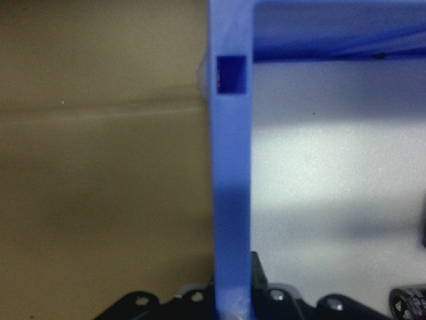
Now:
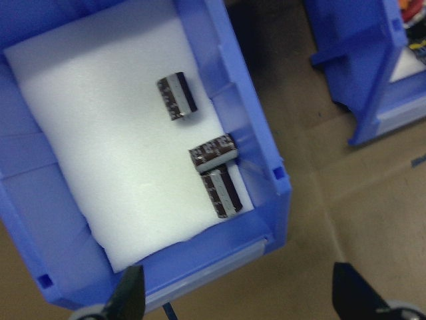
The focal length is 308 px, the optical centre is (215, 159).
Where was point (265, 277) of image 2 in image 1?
out of view
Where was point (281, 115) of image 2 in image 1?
out of view
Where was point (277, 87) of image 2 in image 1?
out of view
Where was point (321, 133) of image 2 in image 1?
out of view
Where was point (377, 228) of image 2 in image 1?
out of view
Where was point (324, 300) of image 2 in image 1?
out of view
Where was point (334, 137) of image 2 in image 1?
out of view
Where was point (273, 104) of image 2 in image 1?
out of view
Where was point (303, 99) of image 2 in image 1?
out of view
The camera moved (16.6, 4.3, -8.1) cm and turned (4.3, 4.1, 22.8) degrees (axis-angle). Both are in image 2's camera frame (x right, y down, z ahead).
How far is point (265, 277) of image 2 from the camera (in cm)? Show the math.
In image 1: out of view, so can't triangulate
Estimated depth ≈ 39.8 cm
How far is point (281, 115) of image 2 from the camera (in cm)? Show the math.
In image 1: out of view, so can't triangulate
Estimated depth ≈ 38.0 cm
